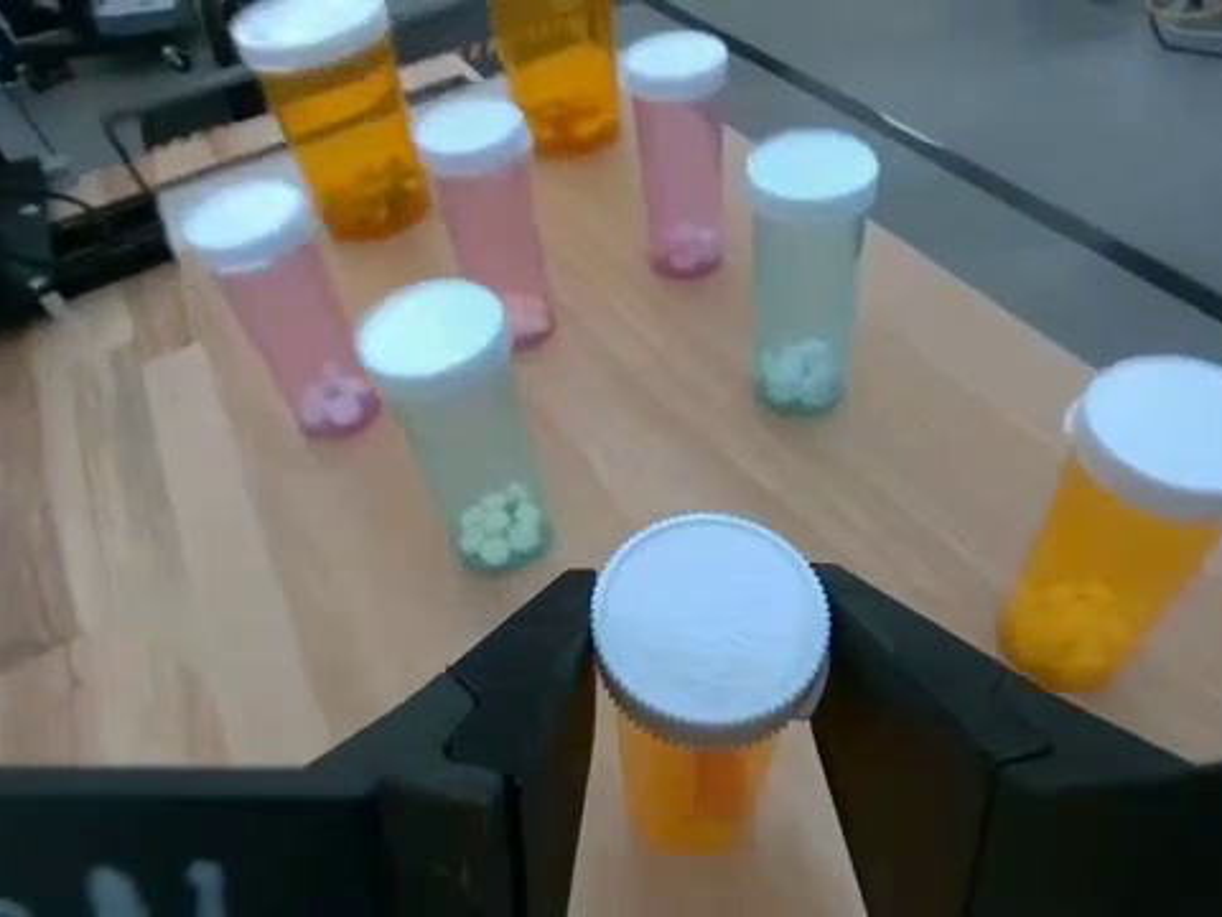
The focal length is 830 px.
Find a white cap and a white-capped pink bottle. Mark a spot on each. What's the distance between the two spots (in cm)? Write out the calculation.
White cap: at (706, 597), depth ≈ 9.0 cm
White-capped pink bottle: at (248, 230), depth ≈ 17.4 cm
Offset in the image plane ≈ 10.9 cm
Depth offset = 17.4 − 9.0 = 8.4 cm
Total distance = √(offset in the image plane² + depth offset²) = √(10.9² + 8.4²) = 13.8 cm
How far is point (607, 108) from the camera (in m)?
0.298
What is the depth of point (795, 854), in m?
0.138
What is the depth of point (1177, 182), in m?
1.907
